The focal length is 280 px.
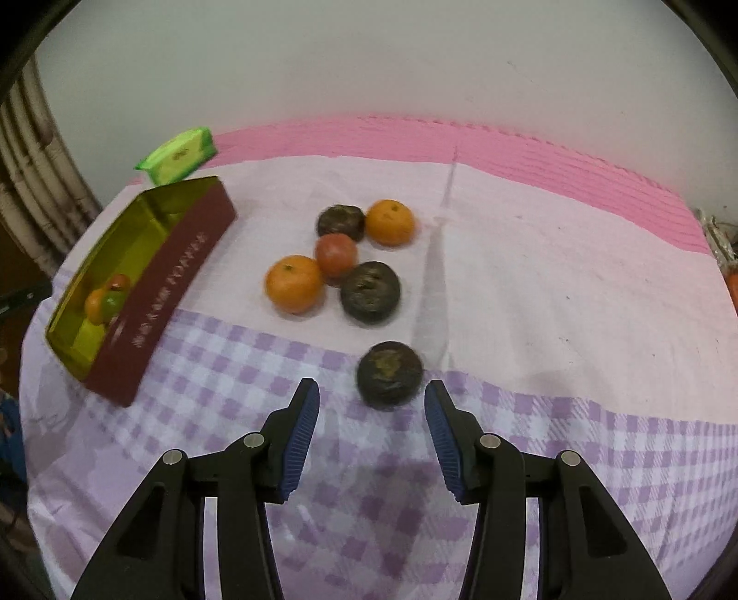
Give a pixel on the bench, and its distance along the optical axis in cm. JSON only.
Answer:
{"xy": [576, 258], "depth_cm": 20.0}

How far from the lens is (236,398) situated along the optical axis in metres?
0.162

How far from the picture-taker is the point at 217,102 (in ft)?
1.293

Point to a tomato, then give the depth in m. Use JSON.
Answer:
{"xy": [336, 253], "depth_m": 0.189}

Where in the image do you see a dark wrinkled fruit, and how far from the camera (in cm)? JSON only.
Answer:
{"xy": [389, 373], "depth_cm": 14.2}

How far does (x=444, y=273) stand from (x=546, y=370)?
98 millimetres

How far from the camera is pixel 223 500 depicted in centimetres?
4.9

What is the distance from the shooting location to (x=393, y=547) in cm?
10.9

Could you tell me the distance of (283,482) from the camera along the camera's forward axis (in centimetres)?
6.2

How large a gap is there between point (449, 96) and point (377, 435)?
0.444 m

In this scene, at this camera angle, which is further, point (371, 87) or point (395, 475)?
point (371, 87)

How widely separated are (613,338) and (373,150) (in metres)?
0.331

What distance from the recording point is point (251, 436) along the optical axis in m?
0.075

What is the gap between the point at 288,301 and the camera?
0.176 meters

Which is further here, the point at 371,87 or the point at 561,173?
the point at 371,87

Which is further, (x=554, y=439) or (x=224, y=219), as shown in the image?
(x=224, y=219)

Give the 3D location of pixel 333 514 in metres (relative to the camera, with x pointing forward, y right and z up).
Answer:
(0.122, -0.019, -0.106)

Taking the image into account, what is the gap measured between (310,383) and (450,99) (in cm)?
43.5

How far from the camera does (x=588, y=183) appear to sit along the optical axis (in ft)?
0.862

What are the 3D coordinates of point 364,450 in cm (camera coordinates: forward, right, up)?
(14.1, -0.3, -7.4)
